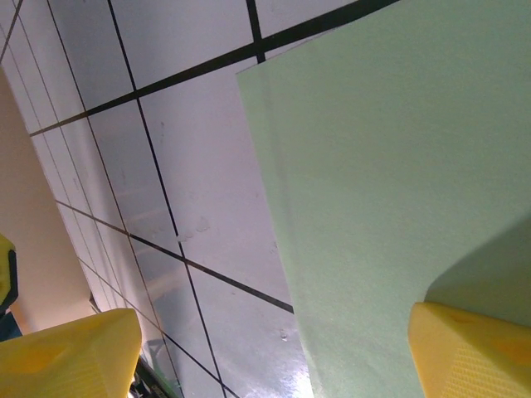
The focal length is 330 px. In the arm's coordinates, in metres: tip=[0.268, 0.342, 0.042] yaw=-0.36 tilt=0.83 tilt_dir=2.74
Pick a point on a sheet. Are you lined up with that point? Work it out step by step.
Sheet: pixel (391, 166)
Spot straight below the gripper: (336, 277)
Error right in the picture ≈ 0.014 m
Error up in the picture ≈ 0.044 m
Picture right, in the arm's axes = (cos(yaw), sin(yaw)) = (cos(-0.36), sin(-0.36)) = (0.936, -0.352)
Picture up, in the arm's axes = (-sin(yaw), cos(yaw)) = (0.352, 0.936)
Move = error right × picture right + error up × picture up = 0.014 × (0.936, -0.352) + 0.044 × (0.352, 0.936) = (0.029, 0.036) m
Goal = tip + move = (0.268, 0.342) + (0.029, 0.036) = (0.297, 0.378) m
Length of the move = √(0.029² + 0.036²) = 0.046 m
Lined up (within 0.02 m)? 0.046 ≥ 0.02, so no
